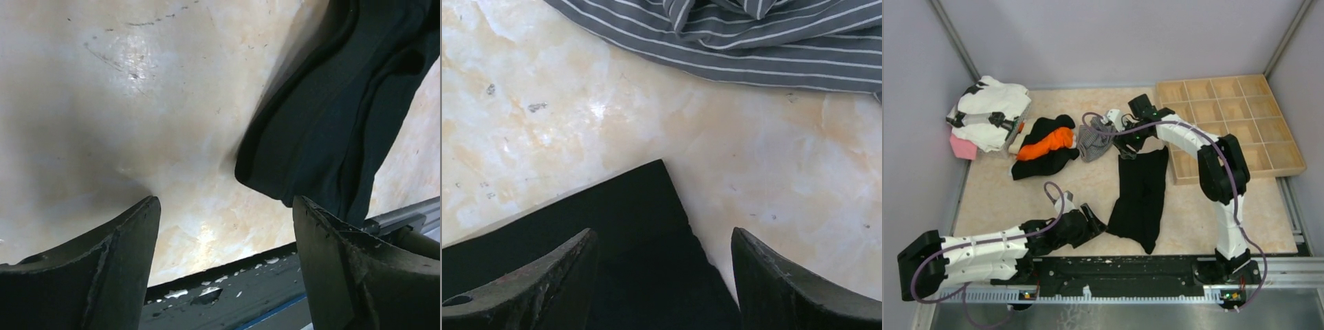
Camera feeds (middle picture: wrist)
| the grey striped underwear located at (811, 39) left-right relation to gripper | right |
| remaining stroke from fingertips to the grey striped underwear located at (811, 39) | 74 mm |
